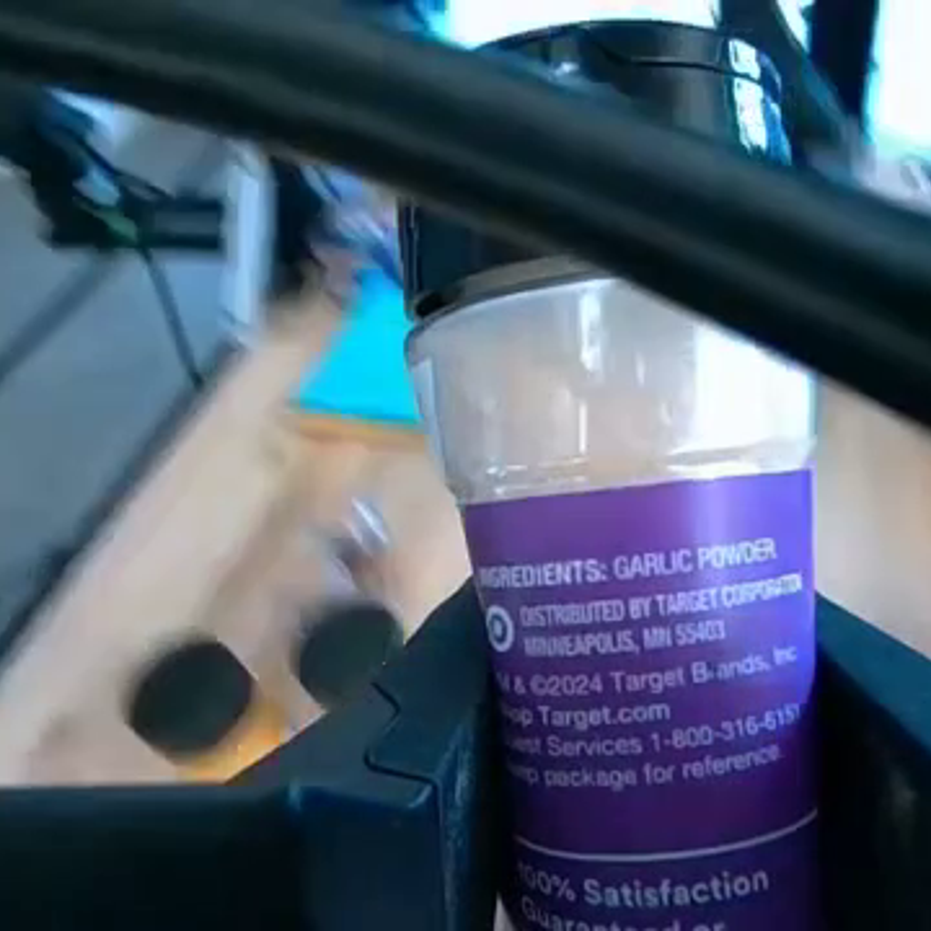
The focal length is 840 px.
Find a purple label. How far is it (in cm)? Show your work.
Pixel: (642, 580)
Edge pixels: (502, 710), (806, 699)
Span in the image = √((806 - 502)² + (710 - 699)²) = 304 px
Real span ≈ 2.8 cm
Distance = focal length × real span / span in the image = 840 × 2.8 / 304 = 7.7 cm
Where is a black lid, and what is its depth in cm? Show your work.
Pixel: (195, 686)
Edge pixels: (153, 661), (226, 734)
Span in the image = √((226 - 153)² + (734 - 661)²) = 103 px
Real span ≈ 4.1 cm
Distance = focal length × real span / span in the image = 840 × 4.1 / 103 = 33.4 cm
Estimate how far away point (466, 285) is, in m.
0.08
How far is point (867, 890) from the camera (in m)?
0.07
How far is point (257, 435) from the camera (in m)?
0.58
